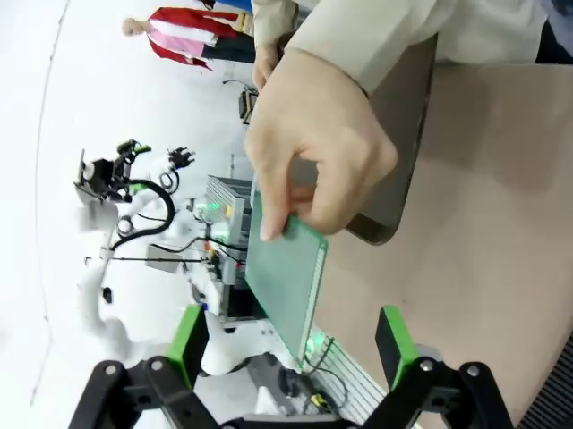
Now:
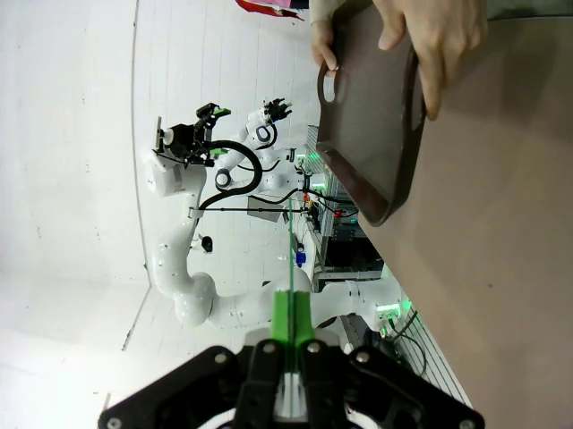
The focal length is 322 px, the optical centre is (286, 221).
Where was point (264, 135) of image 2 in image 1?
[167, 182]
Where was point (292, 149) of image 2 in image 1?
[192, 199]
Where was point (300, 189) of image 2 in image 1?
[201, 237]
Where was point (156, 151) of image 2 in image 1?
[76, 184]
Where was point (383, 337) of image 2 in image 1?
[299, 373]
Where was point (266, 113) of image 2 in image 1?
[170, 160]
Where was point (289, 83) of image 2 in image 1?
[192, 133]
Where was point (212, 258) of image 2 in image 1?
[112, 309]
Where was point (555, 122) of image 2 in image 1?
[457, 154]
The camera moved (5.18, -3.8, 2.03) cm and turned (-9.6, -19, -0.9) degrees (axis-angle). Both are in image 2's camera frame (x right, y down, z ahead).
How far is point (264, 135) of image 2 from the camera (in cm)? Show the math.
Same point in image 1: (167, 182)
Lens distortion: too large to triangulate
Estimated depth ≈ 208.6 cm
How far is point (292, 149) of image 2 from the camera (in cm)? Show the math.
Same point in image 1: (192, 199)
Lens distortion: small
Without the rotation = (192, 199) rotated by (9.6, 19, 0.9) degrees = (301, 145)
Shift in x = 301 − 292 = 9 px, too small to triangulate
Estimated depth ≈ 275.8 cm
